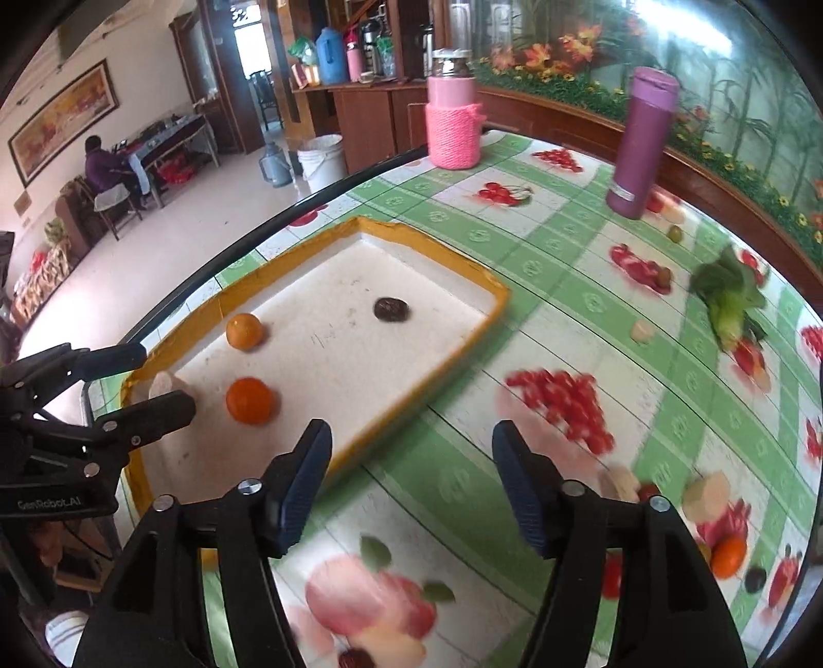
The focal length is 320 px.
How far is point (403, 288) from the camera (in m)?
0.276
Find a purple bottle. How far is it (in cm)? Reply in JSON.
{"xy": [636, 159], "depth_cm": 27.3}
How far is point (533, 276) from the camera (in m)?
0.275
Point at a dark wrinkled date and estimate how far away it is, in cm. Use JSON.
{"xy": [390, 309], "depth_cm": 24.3}
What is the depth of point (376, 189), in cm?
39.0
